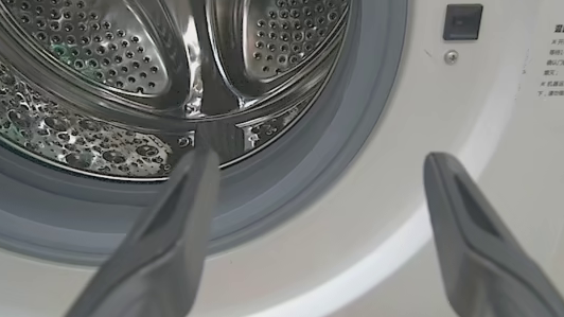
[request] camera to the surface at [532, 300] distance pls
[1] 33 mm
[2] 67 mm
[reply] [2]
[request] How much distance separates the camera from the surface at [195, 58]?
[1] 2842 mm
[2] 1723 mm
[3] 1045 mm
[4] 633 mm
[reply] [4]
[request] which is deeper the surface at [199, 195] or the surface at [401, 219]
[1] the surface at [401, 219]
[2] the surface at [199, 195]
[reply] [1]
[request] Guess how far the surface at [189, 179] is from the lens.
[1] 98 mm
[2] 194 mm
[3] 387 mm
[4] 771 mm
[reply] [1]
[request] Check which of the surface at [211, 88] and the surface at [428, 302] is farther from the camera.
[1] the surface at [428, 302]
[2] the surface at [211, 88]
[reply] [2]
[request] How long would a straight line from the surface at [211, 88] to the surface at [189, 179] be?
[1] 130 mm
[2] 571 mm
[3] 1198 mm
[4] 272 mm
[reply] [2]
